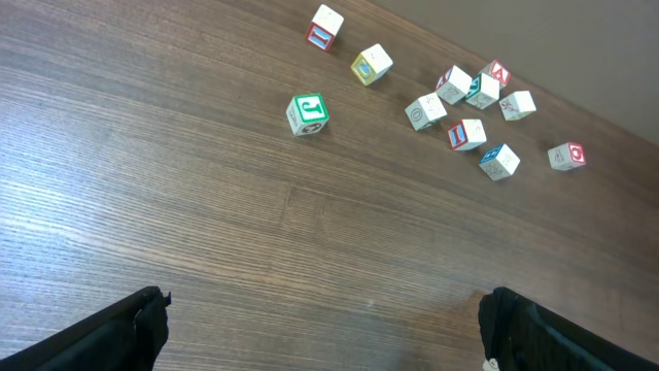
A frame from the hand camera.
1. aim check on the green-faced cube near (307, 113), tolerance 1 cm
No
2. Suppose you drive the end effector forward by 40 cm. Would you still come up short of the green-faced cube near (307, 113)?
No
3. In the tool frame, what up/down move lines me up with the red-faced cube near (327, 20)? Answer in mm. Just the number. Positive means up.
75
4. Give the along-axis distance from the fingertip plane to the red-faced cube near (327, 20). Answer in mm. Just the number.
337
